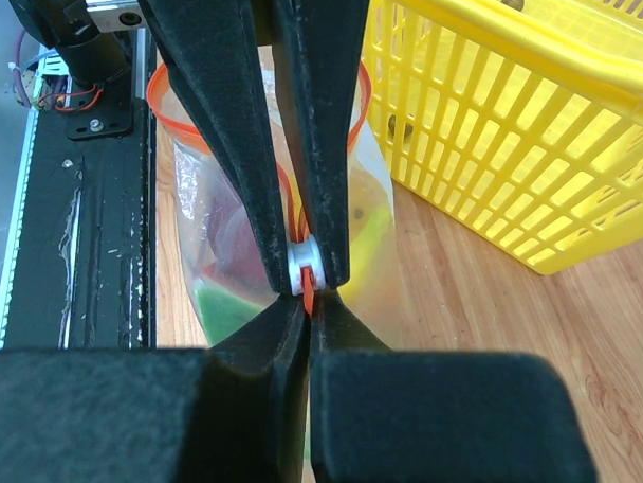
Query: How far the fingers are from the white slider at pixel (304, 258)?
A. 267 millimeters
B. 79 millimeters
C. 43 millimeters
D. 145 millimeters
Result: C
